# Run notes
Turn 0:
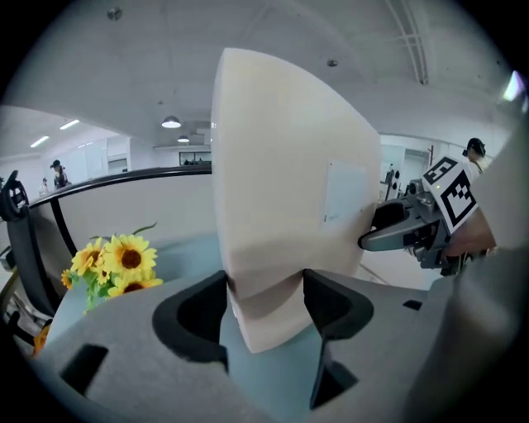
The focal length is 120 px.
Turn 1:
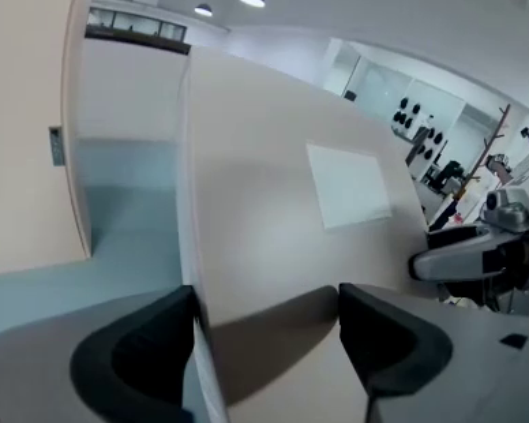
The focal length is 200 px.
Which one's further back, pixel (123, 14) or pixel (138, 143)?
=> Pixel (123, 14).
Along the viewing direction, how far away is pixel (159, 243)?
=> Approx. 29.0 cm.
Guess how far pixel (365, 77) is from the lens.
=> Approx. 419.1 cm.
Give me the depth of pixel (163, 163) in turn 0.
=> Approx. 499.1 cm.
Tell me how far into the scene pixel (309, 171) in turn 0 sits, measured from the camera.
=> Approx. 10.0 cm.
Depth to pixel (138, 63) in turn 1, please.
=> Approx. 36.1 cm.
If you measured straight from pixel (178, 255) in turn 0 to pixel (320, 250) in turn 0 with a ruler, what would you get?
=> Approx. 41.4 cm.
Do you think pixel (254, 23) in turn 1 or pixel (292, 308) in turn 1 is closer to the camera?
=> Pixel (292, 308) in turn 1.
